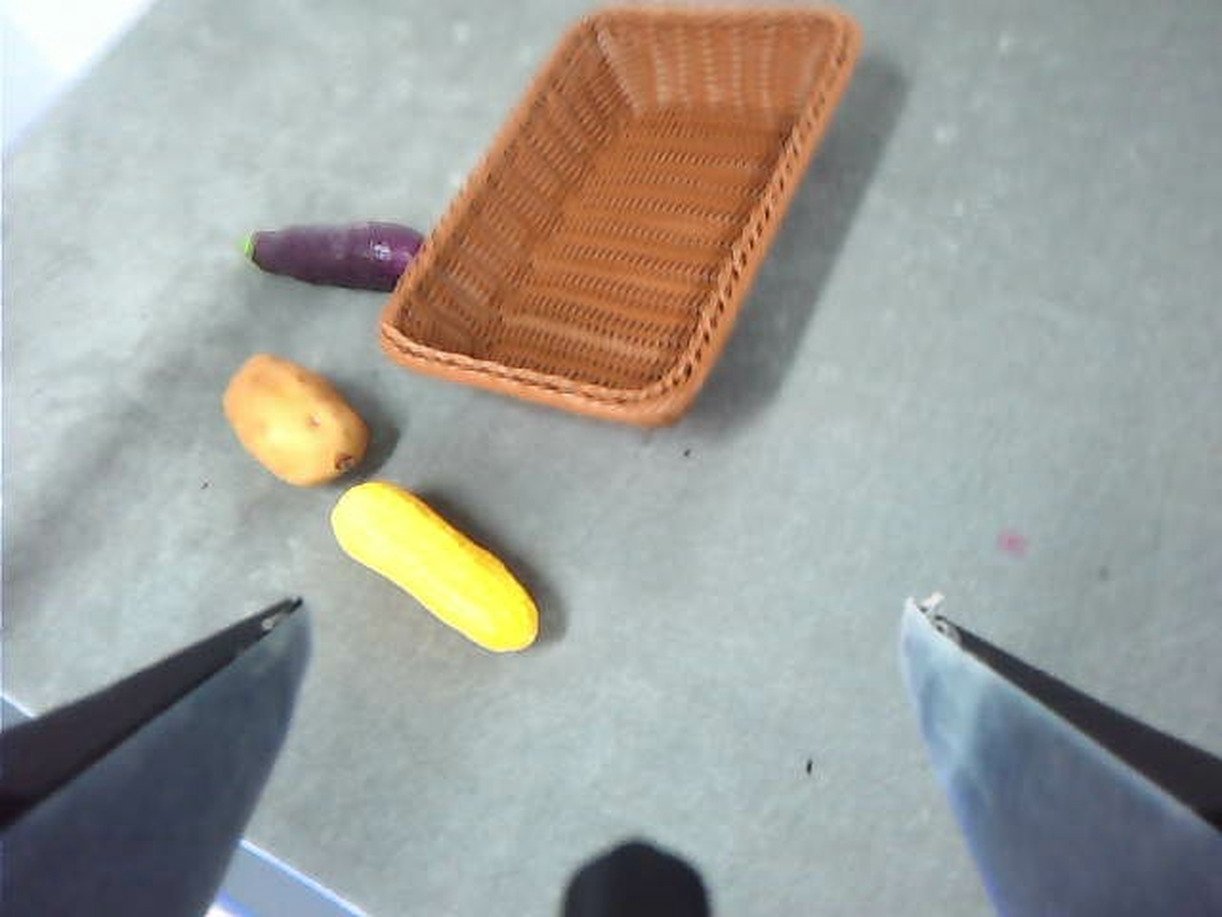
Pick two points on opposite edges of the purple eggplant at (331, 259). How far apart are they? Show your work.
Actual size: about 3.7 cm
Endpoints: (329, 283), (334, 226)
Size in the image = sqrt((334 - 329)^2 + (283 - 226)^2) = 57 px
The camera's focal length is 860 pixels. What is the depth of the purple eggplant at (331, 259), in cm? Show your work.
Distance from the camera = focal length * actual size / size in the image = 860 * 3.7 / 57 = 55.8 cm
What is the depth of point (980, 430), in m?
0.409
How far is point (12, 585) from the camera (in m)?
0.527
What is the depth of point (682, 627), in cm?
40.1
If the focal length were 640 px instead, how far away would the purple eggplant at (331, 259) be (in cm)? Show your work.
Distance from the camera = focal length * actual size / size in the image = 640 * 3.7 / 57 = 41.5 cm
